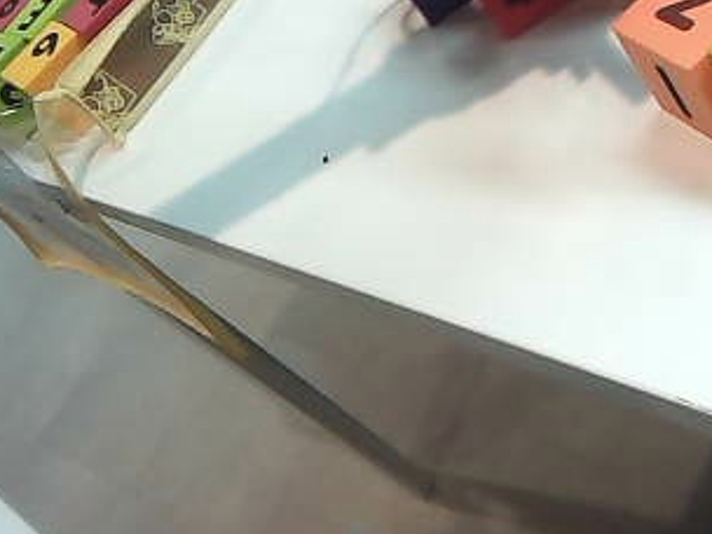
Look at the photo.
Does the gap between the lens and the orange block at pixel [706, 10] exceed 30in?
No
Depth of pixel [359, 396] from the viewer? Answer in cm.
148.4
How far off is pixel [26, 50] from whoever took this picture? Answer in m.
0.730
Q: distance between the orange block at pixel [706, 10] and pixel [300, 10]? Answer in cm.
33.8
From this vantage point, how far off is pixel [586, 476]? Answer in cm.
120.2
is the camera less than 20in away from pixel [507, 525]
No
